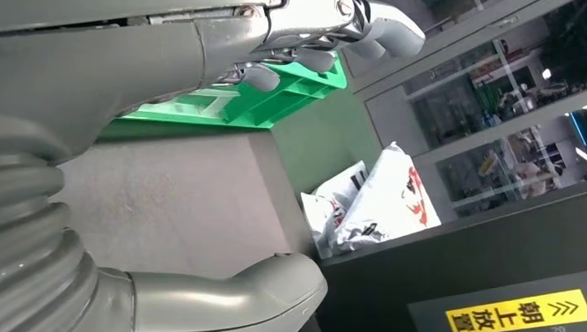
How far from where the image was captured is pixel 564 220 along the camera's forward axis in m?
0.24

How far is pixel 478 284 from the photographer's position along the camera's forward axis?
275mm

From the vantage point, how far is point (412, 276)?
0.30 metres

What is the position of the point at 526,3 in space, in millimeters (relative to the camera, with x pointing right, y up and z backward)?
(1418, 986, -2189)

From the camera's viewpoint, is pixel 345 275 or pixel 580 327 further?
pixel 345 275

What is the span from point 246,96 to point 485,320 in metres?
0.28

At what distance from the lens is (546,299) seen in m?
0.25

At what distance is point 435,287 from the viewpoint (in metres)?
0.29

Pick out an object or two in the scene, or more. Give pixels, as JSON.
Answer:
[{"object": "box", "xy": [268, 103]}, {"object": "parcel", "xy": [375, 204]}]

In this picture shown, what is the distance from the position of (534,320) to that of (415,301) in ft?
0.28

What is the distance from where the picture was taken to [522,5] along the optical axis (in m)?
2.21

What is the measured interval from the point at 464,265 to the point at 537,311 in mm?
56

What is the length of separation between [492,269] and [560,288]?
0.04 m

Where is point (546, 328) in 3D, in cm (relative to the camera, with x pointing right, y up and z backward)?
(17.8, -11.5, -25.3)

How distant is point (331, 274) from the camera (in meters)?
0.34

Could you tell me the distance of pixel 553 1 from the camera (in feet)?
6.98
